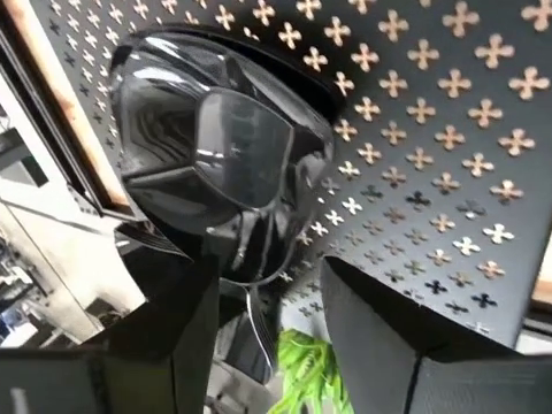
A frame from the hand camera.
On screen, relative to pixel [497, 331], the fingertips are higher.
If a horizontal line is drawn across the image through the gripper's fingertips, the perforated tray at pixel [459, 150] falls above it.
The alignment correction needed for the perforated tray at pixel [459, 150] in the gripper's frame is 2 in to the right and 1 in up.
